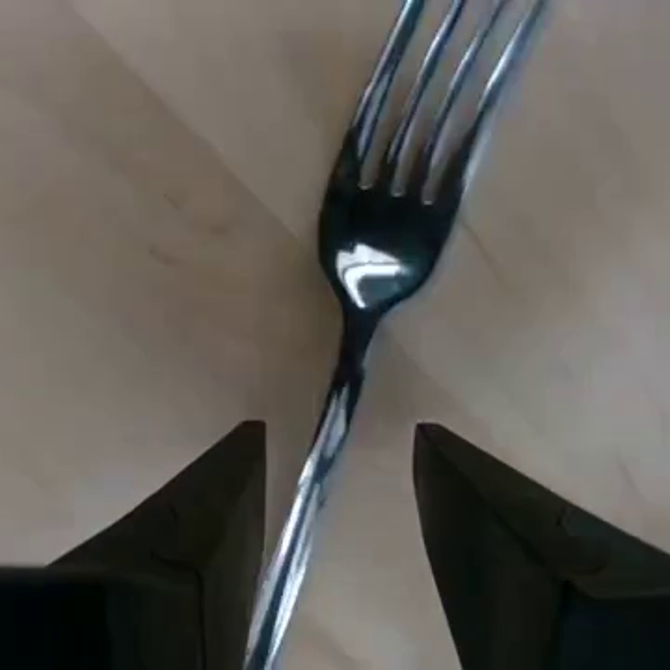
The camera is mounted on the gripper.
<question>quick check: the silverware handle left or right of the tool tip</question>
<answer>left</answer>
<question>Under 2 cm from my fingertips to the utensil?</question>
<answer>no</answer>
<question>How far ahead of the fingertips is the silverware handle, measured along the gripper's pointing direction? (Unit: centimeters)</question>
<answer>about 1.2 cm</answer>
